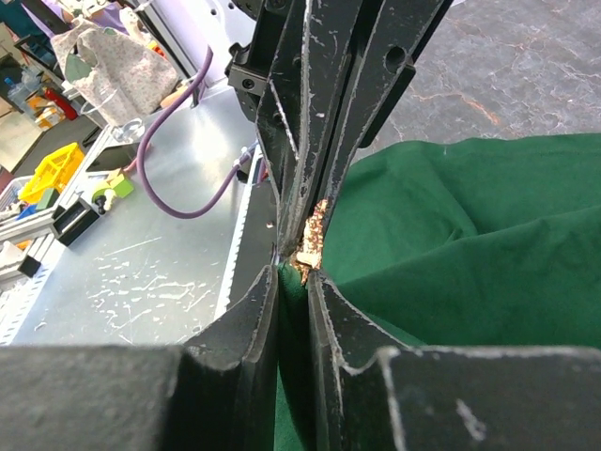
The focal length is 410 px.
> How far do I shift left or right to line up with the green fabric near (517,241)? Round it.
Right by 15cm
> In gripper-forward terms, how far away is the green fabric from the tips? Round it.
8cm
